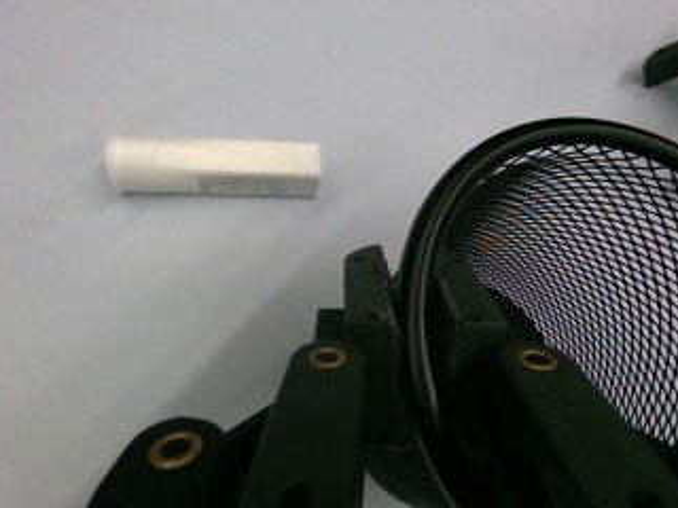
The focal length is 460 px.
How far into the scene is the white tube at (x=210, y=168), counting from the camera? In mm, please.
202 millimetres.

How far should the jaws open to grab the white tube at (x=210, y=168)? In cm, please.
2.4 centimetres.

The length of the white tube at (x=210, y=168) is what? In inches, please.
3.6 inches.

